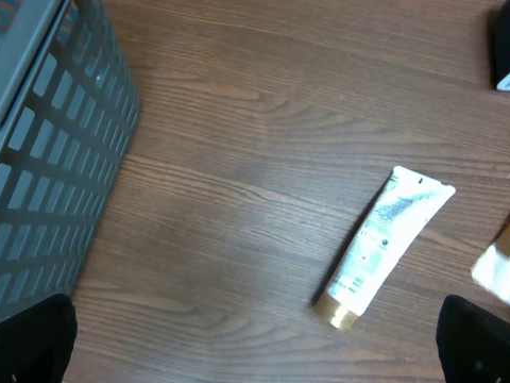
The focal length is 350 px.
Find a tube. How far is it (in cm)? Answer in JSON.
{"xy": [414, 195], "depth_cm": 41.1}
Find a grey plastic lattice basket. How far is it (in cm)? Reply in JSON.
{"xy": [24, 106], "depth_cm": 20.5}
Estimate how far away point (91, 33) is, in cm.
25.6
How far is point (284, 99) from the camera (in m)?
0.461
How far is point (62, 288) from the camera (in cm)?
37.3
